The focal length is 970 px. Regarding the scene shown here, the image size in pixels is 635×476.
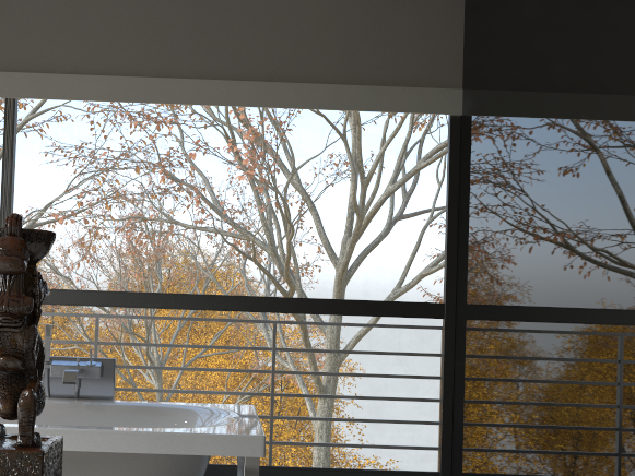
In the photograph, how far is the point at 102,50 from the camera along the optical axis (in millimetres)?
5614

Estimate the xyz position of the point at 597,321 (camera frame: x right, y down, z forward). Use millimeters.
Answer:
(1003, 304, 3582)

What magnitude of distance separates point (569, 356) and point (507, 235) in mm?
1026

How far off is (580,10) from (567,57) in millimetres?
199

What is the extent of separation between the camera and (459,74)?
5.81 metres

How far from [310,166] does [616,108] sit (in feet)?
14.3

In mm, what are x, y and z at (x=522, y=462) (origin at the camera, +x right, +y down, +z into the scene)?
(904, 994, 4335)

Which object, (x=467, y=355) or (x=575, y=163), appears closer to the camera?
(x=575, y=163)

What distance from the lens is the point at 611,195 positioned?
3518 mm

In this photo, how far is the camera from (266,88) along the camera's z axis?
223 inches

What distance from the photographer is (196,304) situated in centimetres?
558

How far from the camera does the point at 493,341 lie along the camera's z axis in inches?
193

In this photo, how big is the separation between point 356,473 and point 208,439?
83.9 inches

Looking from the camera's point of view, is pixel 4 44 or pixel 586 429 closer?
pixel 586 429

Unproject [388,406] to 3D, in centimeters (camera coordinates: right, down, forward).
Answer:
(54, 130, 745)

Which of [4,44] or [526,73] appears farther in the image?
[4,44]

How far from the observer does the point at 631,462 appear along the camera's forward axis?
127 inches

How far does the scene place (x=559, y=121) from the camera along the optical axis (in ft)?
13.5

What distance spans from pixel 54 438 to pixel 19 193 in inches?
249

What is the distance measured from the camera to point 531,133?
445 centimetres

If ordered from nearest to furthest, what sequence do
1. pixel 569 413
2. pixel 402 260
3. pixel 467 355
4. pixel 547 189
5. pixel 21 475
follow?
pixel 21 475, pixel 569 413, pixel 547 189, pixel 467 355, pixel 402 260

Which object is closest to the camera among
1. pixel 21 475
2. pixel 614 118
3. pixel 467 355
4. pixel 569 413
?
pixel 21 475

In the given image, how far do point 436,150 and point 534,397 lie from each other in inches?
599
